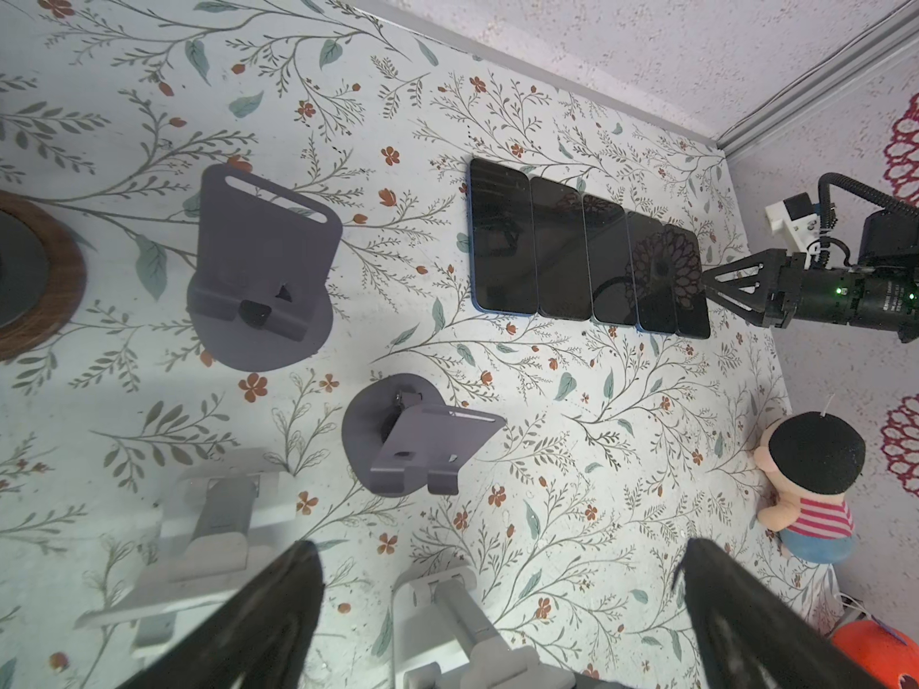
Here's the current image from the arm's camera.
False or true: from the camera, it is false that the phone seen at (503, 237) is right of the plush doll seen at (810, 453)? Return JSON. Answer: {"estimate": "true"}
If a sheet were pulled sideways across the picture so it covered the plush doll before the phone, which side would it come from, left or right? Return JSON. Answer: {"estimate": "right"}
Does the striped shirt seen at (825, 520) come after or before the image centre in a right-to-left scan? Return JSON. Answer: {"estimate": "before"}
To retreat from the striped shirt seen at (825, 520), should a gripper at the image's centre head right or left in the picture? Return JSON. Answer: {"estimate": "left"}
